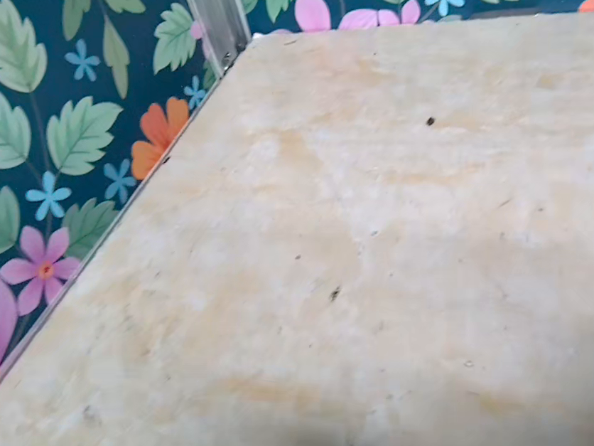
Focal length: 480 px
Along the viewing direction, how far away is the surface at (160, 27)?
437 millimetres

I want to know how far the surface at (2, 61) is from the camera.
320 millimetres

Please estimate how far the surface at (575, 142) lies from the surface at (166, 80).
337 millimetres

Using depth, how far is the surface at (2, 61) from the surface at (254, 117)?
173 millimetres

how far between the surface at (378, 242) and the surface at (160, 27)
298 millimetres

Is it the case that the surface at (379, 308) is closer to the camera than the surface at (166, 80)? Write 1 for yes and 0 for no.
1

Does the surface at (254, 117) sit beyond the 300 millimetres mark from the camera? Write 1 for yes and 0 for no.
1

